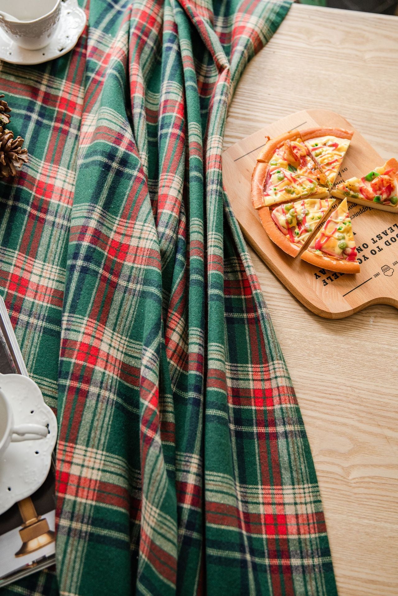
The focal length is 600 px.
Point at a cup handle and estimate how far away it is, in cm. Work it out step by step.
Position in the image: (29, 432)
Edges: (11, 435), (48, 430)
Apparent size = √((48 − 11)² + (435 − 430)²) = 37 px
True size ≈ 3.6 cm
Distance from the camera = focal length × true size ÷ apparent size = 600 × 3.6 ÷ 37 = 58.4 cm
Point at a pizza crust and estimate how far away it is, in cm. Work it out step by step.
Position in the image: (330, 263)
Edges: (301, 255), (359, 270)
Apparent size = √((359 − 301)² + (270 − 255)²) = 60 px
True size ≈ 7.1 cm
Distance from the camera = focal length × true size ÷ apparent size = 600 × 7.1 ÷ 60 = 71.0 cm
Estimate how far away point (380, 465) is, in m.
0.64
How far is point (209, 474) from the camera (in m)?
0.60
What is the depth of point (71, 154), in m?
0.75
